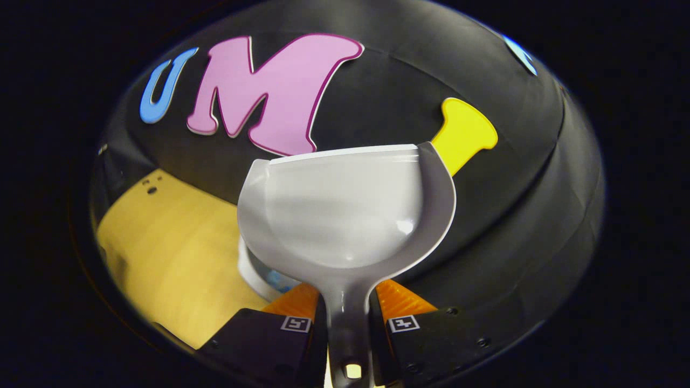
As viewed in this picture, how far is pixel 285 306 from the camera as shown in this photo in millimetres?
83

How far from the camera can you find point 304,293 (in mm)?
103
